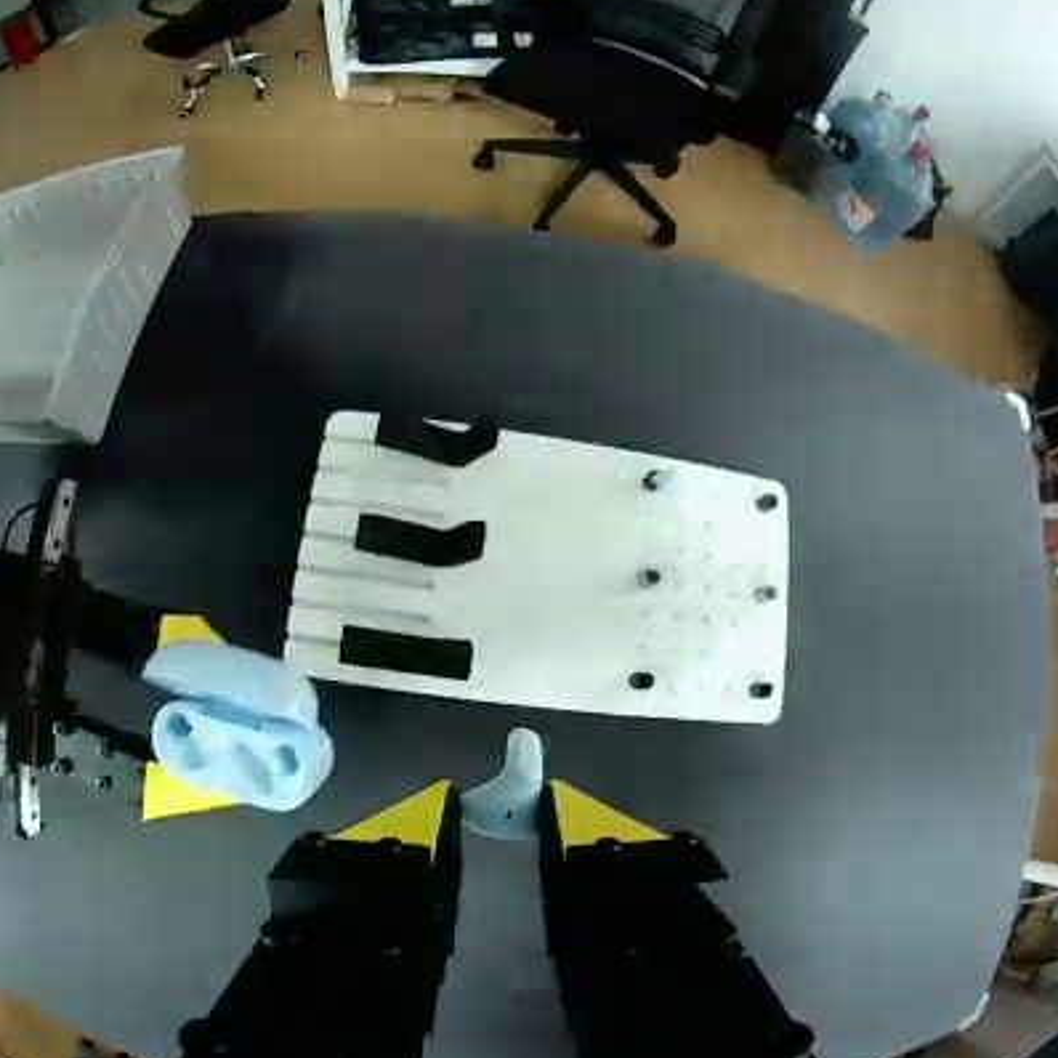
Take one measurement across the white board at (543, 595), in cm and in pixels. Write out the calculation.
True size: about 15.6 cm
Opposite edges: (529, 705), (564, 441)
Apparent size = sqrt((564 - 529)^2 + (705 - 441)^2) = 266 px
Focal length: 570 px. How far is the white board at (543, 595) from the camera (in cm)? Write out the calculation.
Depth = focal length * true size / apparent size = 570 * 15.6 / 266 = 33.4 cm
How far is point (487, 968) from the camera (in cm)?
28.1
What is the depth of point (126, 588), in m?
0.29
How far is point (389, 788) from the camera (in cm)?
29.3
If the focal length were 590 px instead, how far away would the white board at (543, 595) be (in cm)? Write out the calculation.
Depth = focal length * true size / apparent size = 590 * 15.6 / 266 = 34.6 cm
